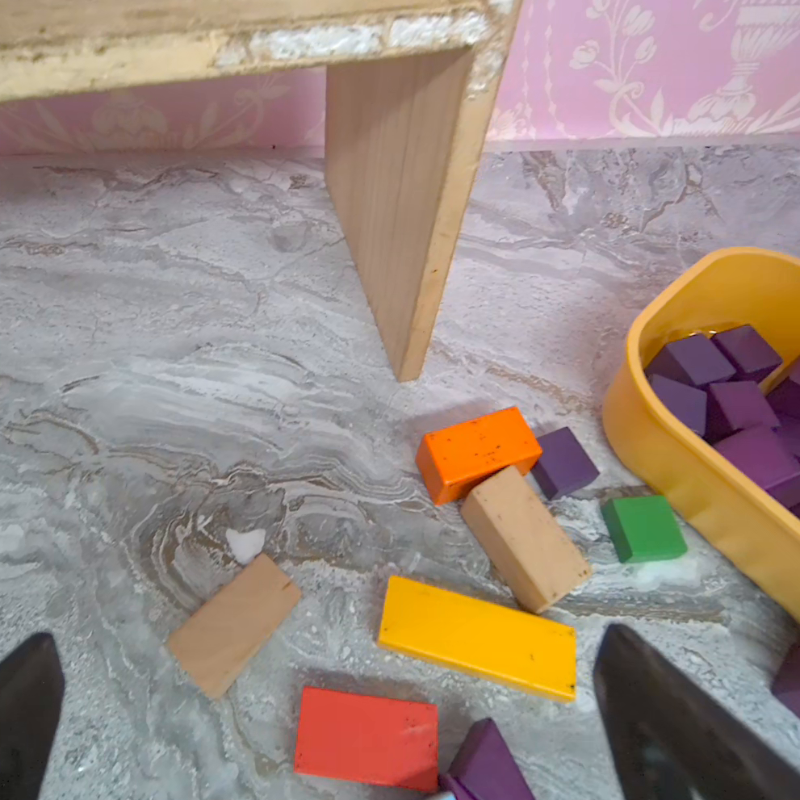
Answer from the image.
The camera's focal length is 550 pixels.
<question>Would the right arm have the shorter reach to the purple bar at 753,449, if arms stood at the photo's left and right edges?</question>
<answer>Yes</answer>
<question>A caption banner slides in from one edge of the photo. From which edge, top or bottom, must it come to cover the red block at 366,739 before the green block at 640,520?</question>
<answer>Bottom</answer>
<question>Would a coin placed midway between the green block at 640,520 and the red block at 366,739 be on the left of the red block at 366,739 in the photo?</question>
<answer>No</answer>
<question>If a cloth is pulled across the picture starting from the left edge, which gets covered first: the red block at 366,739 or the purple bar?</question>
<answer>The red block</answer>
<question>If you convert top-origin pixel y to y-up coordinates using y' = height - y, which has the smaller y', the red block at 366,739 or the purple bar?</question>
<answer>The red block</answer>
